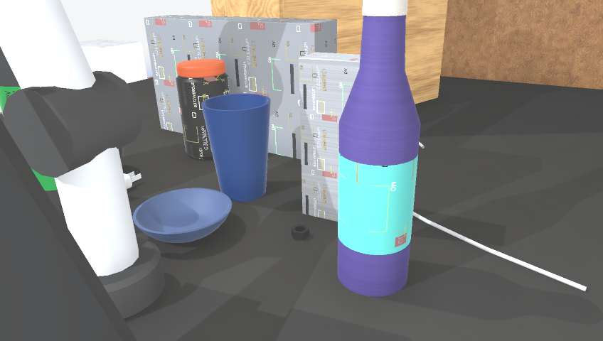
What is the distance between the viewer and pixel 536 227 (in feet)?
1.477

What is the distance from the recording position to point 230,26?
62.0 centimetres

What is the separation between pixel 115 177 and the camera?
1.048 feet

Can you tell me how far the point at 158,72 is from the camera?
28.91 inches

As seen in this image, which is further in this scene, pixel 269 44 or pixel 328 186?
pixel 269 44

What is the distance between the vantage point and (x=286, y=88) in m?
0.603

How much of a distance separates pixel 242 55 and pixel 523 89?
0.684m

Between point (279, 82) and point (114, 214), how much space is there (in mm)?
338

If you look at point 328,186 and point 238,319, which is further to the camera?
point 328,186

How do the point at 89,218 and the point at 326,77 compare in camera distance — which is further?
the point at 326,77

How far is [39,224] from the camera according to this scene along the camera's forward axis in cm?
25.6

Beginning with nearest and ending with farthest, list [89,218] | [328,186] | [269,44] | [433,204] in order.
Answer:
[89,218] → [328,186] → [433,204] → [269,44]

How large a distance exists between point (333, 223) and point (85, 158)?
0.257 metres

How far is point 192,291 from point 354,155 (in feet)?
0.586

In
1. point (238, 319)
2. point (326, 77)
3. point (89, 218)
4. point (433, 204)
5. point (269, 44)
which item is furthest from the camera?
point (269, 44)

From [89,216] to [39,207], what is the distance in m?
0.057

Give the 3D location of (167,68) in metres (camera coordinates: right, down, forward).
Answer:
(-0.218, -0.166, 0.720)

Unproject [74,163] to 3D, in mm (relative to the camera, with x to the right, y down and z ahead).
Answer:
(-145, -5, 283)

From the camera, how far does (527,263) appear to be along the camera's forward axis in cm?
38.8

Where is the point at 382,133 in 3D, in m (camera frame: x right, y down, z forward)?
(0.056, -0.025, 0.304)

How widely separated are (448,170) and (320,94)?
252 mm

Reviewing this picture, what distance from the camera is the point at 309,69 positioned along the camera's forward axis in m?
0.419

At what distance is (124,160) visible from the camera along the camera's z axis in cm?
64.6
